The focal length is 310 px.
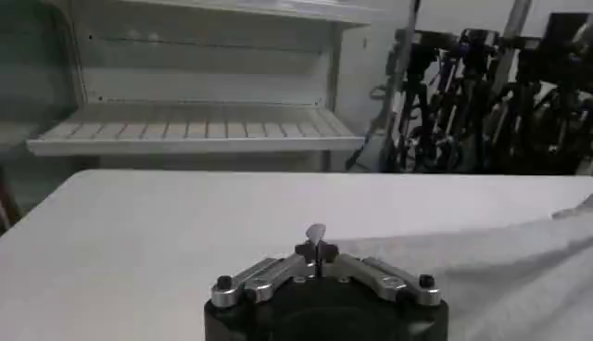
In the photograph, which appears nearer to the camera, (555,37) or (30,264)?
(30,264)

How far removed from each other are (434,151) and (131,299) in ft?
4.00

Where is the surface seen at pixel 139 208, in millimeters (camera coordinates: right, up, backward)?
(-221, -48, -425)

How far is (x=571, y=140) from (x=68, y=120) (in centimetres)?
190.5

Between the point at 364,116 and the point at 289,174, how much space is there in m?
0.83

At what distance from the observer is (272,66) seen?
3.823ft

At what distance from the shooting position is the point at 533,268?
385mm

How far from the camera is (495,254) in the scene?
0.40 meters

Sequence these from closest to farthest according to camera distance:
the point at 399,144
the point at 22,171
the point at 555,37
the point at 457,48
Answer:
the point at 22,171
the point at 457,48
the point at 399,144
the point at 555,37

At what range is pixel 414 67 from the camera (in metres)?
1.07

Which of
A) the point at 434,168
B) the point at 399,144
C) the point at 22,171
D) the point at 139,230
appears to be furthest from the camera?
the point at 434,168

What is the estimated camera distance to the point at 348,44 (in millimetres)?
1191

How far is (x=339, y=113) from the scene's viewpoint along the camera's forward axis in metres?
1.28

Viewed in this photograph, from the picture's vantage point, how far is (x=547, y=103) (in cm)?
123.5

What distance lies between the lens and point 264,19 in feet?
3.58

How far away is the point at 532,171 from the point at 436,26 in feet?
2.66

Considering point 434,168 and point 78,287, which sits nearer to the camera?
point 78,287

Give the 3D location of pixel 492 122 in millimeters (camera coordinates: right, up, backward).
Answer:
(961, 255, -1496)

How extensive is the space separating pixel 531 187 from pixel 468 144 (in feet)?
2.80

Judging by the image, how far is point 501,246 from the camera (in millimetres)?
422

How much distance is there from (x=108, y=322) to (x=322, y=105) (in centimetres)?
111.7

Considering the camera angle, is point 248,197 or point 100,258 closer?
point 100,258

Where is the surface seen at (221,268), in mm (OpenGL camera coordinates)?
(-84, -104, -340)
